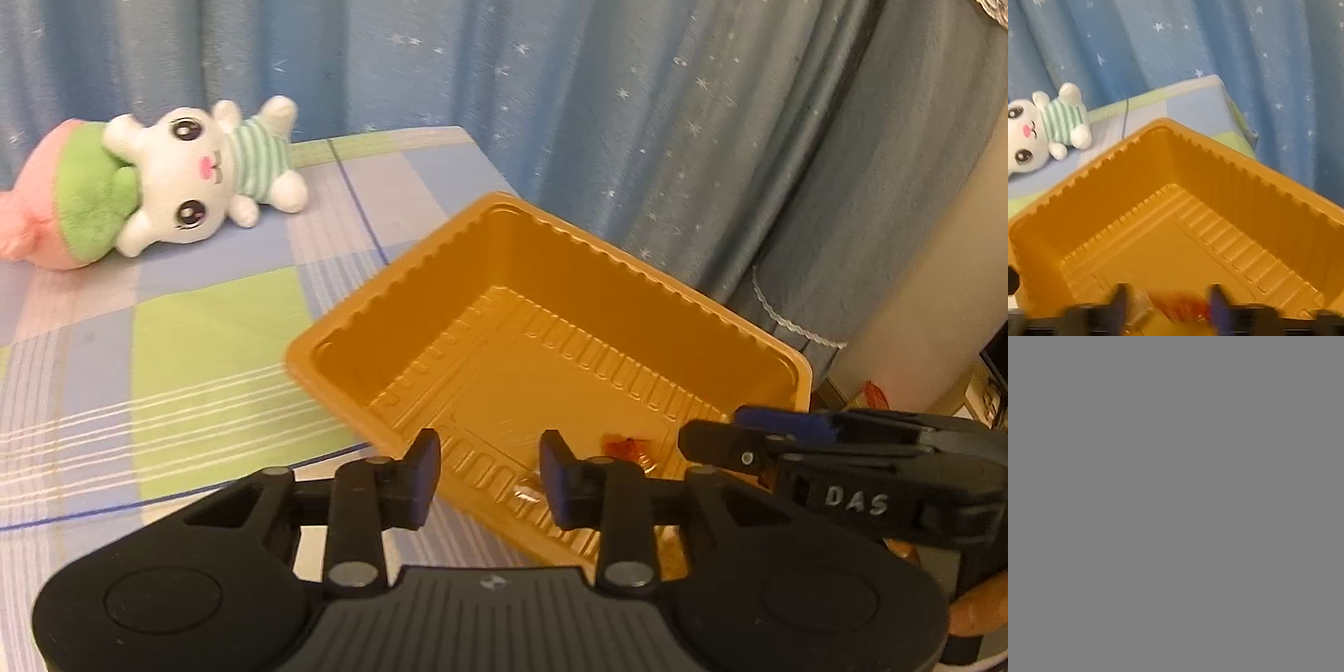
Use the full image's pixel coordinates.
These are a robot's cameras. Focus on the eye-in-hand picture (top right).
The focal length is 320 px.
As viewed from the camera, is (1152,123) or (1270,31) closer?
(1152,123)

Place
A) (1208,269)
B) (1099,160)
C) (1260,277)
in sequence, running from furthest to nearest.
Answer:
(1099,160)
(1208,269)
(1260,277)

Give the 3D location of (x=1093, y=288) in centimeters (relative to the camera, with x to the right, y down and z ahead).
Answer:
(-7.7, 11.0, 28.1)

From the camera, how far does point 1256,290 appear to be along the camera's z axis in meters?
0.23

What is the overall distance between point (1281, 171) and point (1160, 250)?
2.206 ft

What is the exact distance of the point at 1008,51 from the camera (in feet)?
1.87

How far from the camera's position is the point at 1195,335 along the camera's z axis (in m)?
0.22

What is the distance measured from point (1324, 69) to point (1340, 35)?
0.352ft

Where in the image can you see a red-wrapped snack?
(1183, 309)

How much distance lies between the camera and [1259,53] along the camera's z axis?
69.7 cm

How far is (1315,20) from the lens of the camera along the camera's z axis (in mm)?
613

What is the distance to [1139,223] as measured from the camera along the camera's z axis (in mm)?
330

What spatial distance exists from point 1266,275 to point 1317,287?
1.68 inches

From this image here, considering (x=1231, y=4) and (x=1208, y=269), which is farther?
(x=1231, y=4)

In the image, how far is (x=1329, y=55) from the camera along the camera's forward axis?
638mm

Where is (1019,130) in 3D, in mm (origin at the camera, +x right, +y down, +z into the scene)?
(-245, -66, 472)

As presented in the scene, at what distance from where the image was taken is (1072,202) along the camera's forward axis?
1.044 feet

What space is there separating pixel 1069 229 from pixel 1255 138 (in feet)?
1.92
